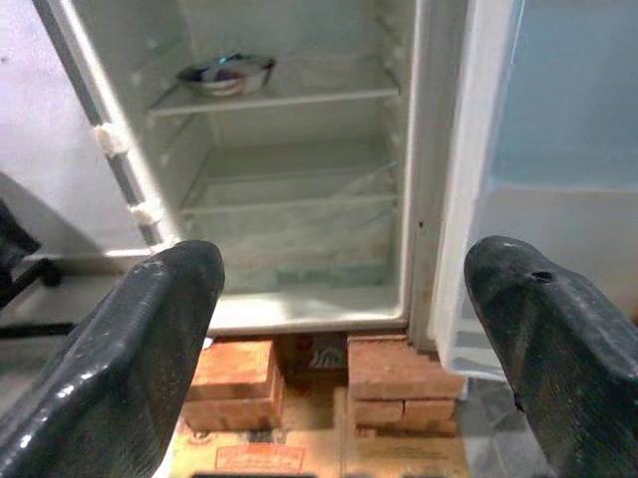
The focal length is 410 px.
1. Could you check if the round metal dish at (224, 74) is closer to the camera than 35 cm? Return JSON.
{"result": false}
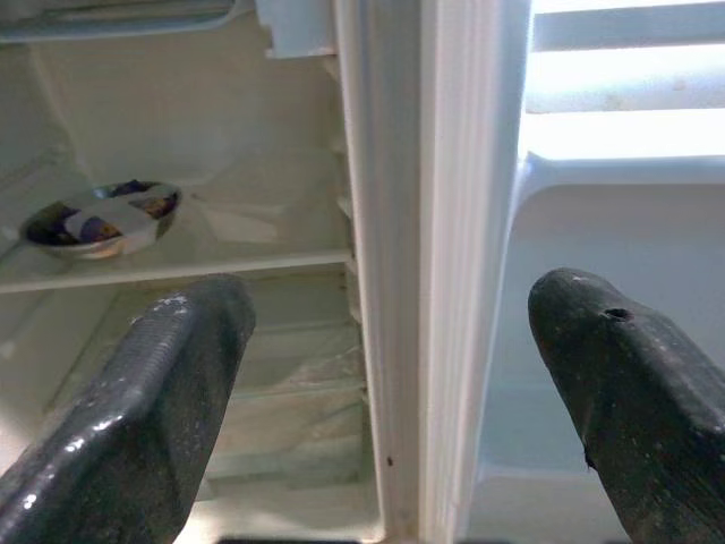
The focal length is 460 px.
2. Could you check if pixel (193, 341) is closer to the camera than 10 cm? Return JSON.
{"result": true}
